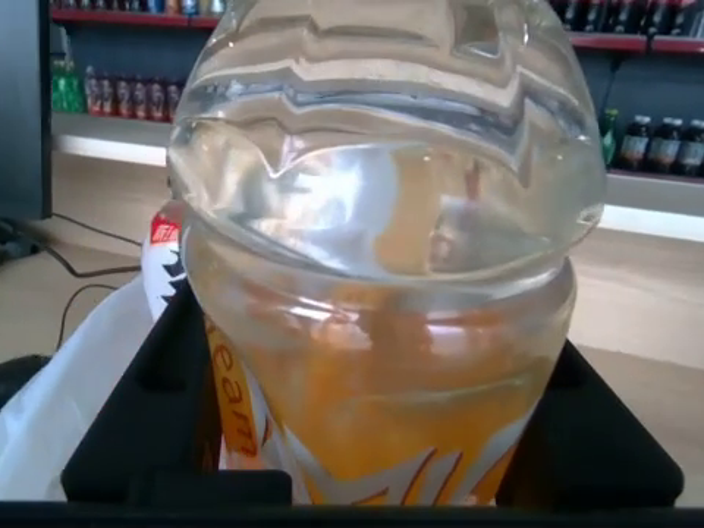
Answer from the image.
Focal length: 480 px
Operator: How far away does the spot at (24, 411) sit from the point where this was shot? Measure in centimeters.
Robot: 25.1 cm
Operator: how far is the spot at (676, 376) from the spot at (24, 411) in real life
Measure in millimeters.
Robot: 560 mm
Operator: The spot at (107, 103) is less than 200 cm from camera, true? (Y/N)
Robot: Y
